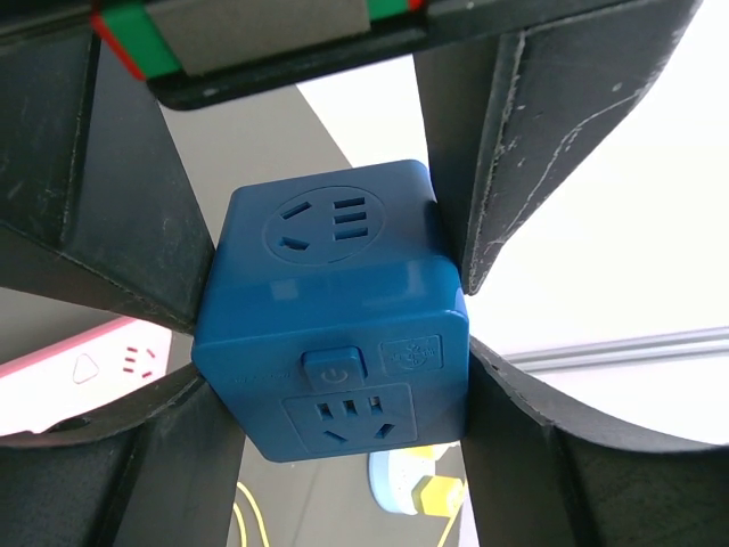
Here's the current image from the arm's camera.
Query: Are the gripper fingertips closer than 3.2 in to the blue cube socket at x=333, y=333?
[1] No
[2] Yes
Result: 2
